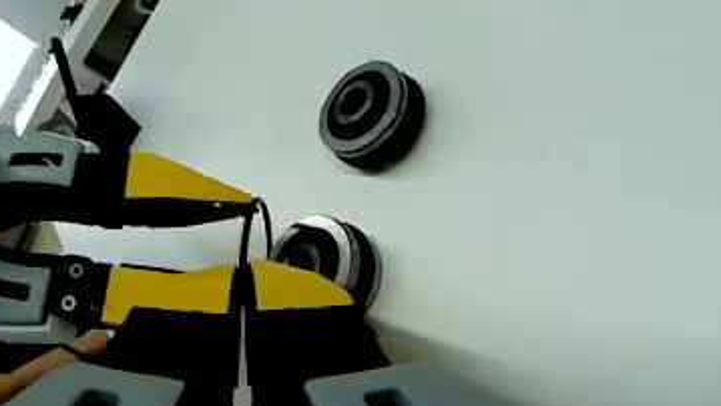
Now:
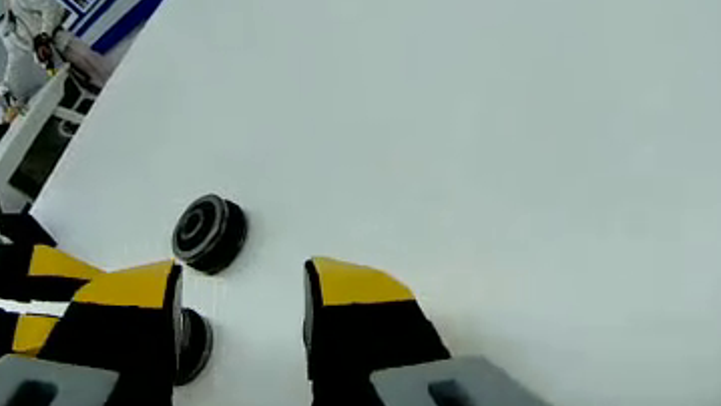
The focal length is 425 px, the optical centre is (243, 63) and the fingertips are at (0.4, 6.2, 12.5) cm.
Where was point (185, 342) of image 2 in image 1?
[356, 268]
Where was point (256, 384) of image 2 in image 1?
[445, 316]
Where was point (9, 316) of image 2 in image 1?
[96, 269]
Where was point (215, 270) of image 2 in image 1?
[385, 167]
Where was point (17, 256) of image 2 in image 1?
[106, 171]
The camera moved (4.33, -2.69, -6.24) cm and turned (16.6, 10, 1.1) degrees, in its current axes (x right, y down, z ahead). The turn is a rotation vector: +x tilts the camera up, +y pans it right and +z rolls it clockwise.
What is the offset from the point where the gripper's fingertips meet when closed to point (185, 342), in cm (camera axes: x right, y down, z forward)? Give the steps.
Same point in image 1: (356, 268)
Lens distortion: too large to triangulate
Estimated depth: about 16.2 cm
Right of the camera: about -2.6 cm
Down from the camera: about 12.7 cm
Offset = (right, down, depth) - fingertips = (-2.6, 12.7, 16.2) - (0.4, 6.2, 12.5) = (-3.0, 6.5, 3.7) cm
Between the fingers? no
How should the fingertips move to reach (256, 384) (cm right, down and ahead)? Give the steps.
Same point in image 1: (445, 316)
Lens distortion: too large to triangulate
Estimated depth: about 13.7 cm
Right of the camera: about 0.5 cm
Down from the camera: about 13.1 cm
Offset = (right, down, depth) - fingertips = (0.5, 13.1, 13.7) - (0.4, 6.2, 12.5) = (0.1, 6.9, 1.2) cm
Between the fingers? no
